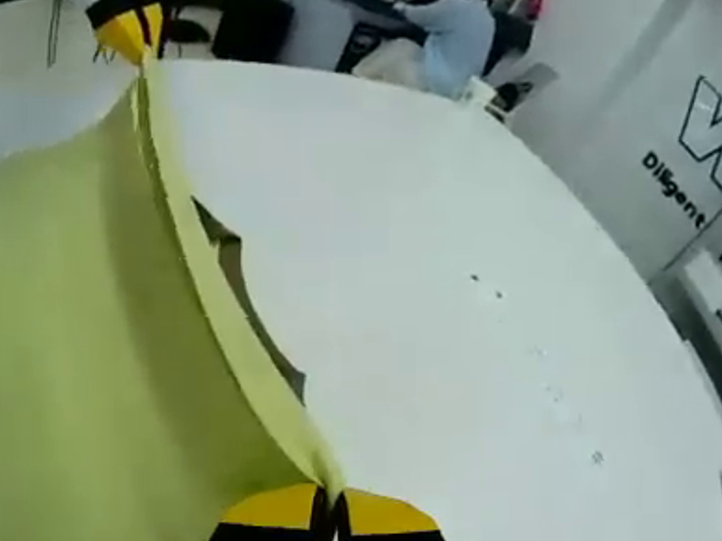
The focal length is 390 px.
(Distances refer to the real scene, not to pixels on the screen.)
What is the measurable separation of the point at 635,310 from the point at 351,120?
57.6cm

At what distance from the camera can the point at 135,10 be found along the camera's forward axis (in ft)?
0.679

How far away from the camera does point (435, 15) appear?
5.525 feet

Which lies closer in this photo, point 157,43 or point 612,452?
point 157,43

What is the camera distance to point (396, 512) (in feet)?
0.279

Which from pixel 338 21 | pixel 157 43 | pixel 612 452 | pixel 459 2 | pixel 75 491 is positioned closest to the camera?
pixel 75 491

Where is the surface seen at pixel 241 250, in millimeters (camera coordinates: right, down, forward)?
(-90, -16, 290)

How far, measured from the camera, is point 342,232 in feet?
1.163

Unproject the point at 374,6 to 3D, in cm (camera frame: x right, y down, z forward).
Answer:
(11.3, -152.5, 191.1)

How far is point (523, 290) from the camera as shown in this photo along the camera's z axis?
0.430 meters

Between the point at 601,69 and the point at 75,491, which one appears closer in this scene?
the point at 75,491

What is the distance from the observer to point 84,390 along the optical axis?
6.00 inches

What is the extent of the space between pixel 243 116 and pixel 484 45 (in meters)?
1.860

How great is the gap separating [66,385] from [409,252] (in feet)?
1.005

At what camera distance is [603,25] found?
64.44 inches

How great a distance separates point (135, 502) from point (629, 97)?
270.8cm

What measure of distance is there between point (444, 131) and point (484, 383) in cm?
50.3

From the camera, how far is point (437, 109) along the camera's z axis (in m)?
0.758

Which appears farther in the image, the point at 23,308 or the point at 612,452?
the point at 612,452

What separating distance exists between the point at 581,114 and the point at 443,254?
7.068 feet

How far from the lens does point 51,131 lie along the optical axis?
289 mm

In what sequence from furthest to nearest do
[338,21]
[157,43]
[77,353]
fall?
[338,21] > [157,43] > [77,353]

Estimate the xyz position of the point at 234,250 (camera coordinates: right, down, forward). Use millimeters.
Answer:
(-94, -15, 283)
